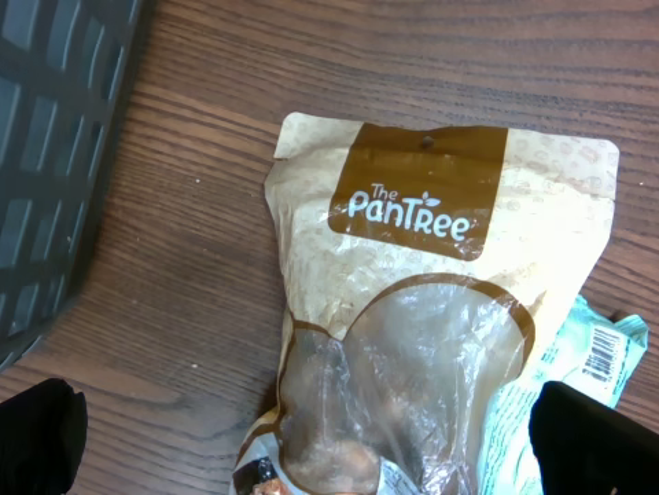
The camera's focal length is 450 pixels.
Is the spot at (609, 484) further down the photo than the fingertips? yes
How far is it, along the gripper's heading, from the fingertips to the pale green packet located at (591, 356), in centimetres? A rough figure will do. ~10 cm
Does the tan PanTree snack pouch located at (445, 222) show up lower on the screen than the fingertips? no
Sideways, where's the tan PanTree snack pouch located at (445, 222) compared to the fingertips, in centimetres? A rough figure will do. right 7 cm
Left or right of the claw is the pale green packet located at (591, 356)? right
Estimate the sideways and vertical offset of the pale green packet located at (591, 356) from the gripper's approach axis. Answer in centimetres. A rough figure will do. right 15 cm, then down 7 cm
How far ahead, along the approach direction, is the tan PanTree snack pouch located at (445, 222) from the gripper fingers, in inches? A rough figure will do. ~4 in
